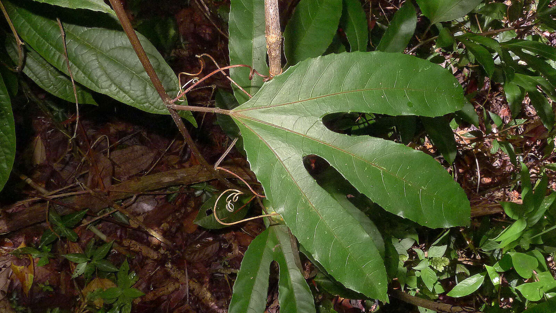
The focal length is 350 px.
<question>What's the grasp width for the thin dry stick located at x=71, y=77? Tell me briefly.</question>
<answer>Just about 0.002 meters.</answer>
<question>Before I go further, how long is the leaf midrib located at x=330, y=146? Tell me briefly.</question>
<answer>close to 0.124 meters</answer>
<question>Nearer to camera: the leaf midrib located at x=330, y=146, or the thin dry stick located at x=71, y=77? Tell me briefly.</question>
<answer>The leaf midrib is in front.</answer>
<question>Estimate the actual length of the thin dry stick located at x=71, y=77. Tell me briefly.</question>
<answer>It's 0.079 meters long.</answer>
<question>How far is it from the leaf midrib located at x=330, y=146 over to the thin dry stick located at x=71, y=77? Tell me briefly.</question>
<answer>Close to 0.186 meters.</answer>
